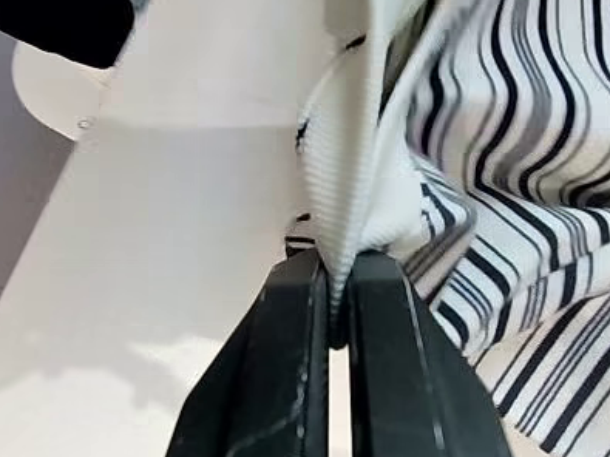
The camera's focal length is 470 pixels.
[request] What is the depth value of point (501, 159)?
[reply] About 13.4 cm.
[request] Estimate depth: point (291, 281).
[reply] Roughly 7.8 cm from the viewpoint.
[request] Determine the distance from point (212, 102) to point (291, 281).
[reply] It's about 11.6 cm.
